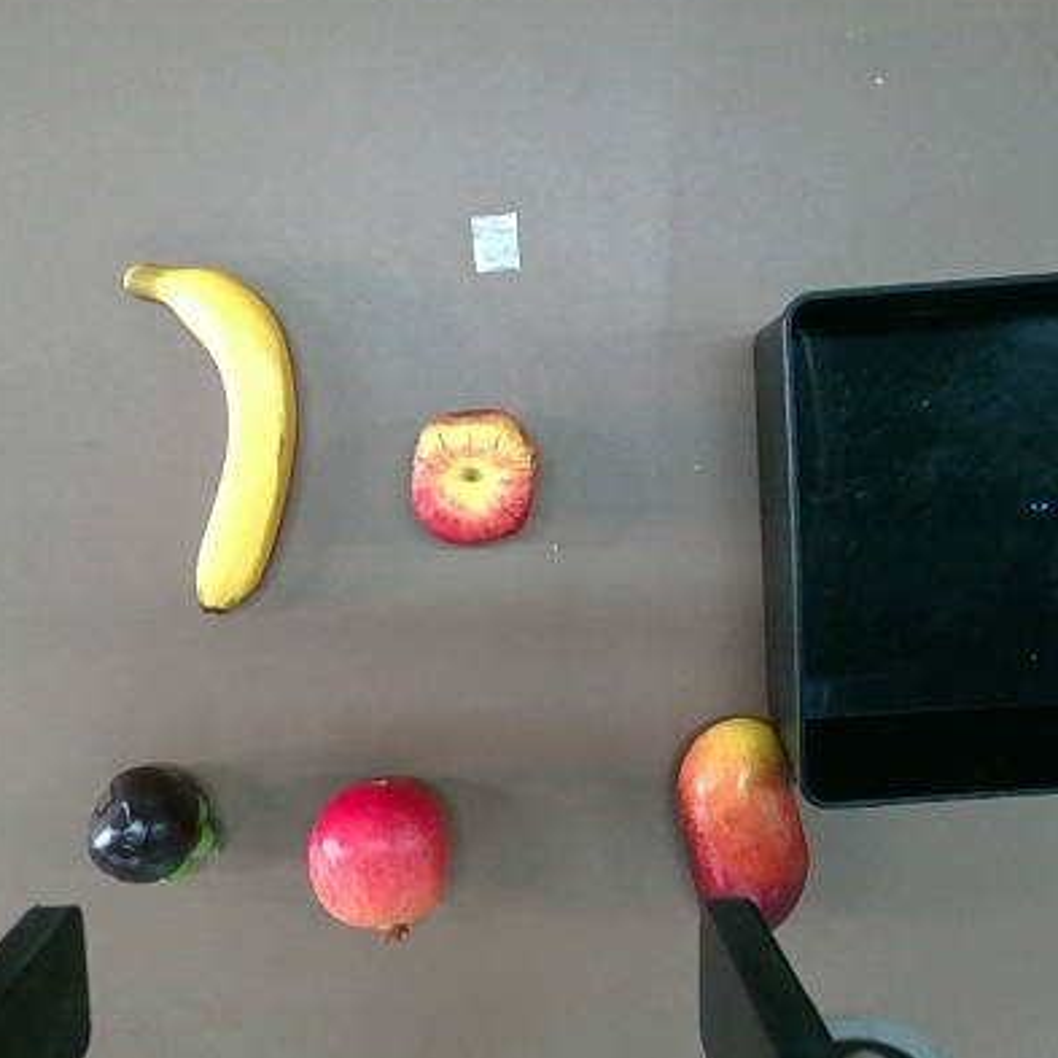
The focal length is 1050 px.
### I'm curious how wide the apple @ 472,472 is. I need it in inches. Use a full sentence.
Measured across, the apple @ 472,472 comes to 2.4 in.

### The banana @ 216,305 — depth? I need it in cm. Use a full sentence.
The banana @ 216,305 lies at roughly 54.2 cm from the camera.

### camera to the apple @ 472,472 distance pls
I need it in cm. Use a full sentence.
The z-distance from the camera to the apple @ 472,472 is 51.8 cm.

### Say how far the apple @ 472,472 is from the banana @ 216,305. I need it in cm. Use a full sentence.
The distance separating the apple @ 472,472 and the banana @ 216,305 is roughly 16.1 cm.

